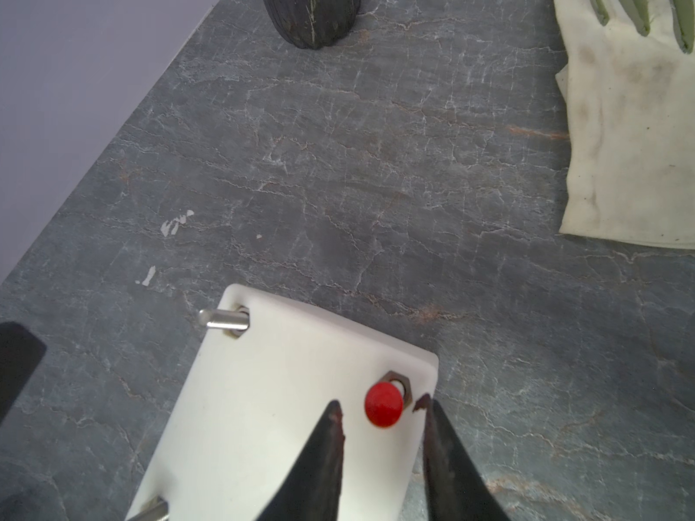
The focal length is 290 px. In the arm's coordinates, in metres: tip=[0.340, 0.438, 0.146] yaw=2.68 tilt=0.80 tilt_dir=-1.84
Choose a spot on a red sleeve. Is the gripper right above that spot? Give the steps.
Red sleeve: pixel (383, 408)
Where the gripper would land: (382, 419)
Error right in the image ≈ 0.001 m
Error up in the image ≈ 0.003 m
Image right, in the arm's axes = (cos(yaw), sin(yaw)) = (cos(2.68), sin(2.68)) = (-0.895, 0.445)
Image up, in the arm's axes = (-sin(yaw), cos(yaw)) = (-0.445, -0.895)
Move = error right * image right + error up * image up = 0.001 * (-0.895, 0.445) + 0.003 * (-0.445, -0.895) = (-0.002, -0.002) m
New position = tip + move = (0.340, 0.438) + (-0.002, -0.002) = (0.338, 0.436) m
Length of the move = sqrt((-0.002)^2 + (-0.002)^2) = 0.003 m
Lined up (within 0.02 m)? 0.003 < 0.02, so yes
